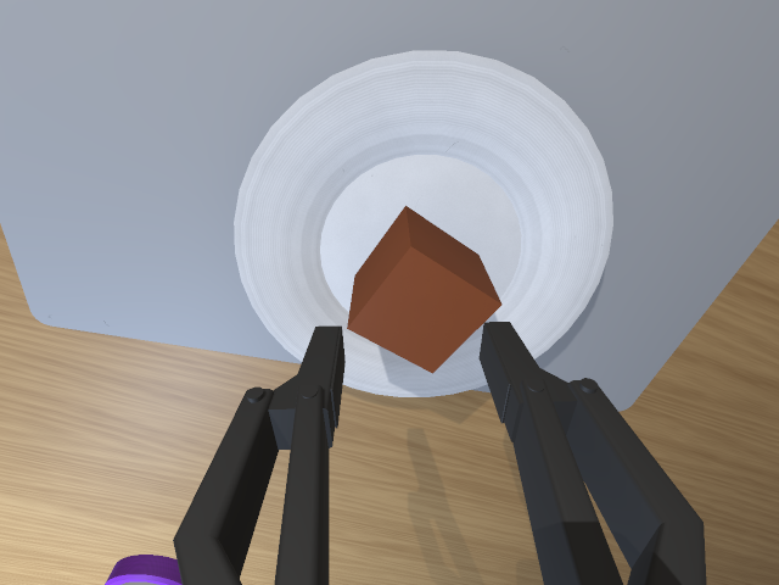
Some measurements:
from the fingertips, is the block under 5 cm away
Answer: Yes
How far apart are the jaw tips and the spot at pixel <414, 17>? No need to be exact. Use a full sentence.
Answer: The spot at pixel <414, 17> sits 13 cm from the gripper's fingertips.
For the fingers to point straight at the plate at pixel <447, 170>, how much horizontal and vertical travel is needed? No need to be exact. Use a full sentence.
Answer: The in-plane displacement between the gripper axis and the plate amounts to 2 cm to the right and 5 cm up.
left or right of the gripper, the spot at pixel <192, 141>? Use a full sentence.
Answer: To line up with the spot at pixel <192, 141>, the gripper must shift left.
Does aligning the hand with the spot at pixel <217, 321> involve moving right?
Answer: No
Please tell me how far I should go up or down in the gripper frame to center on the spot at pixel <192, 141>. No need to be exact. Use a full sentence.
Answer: In the gripper's frame, the spot at pixel <192, 141> sits relative to its pointing line, up or down, at 6 cm up.
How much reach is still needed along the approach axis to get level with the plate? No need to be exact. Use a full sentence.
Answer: Looking down the gripper's axis, the fingertips are behind the plate by 8 cm.
